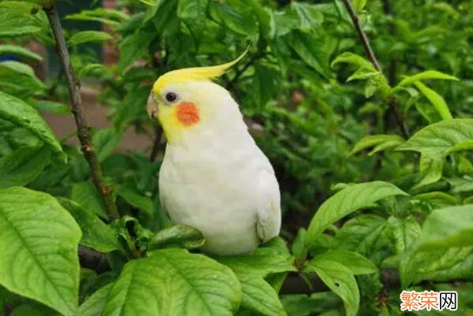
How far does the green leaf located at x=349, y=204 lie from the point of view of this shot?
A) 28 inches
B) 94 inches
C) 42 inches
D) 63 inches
A

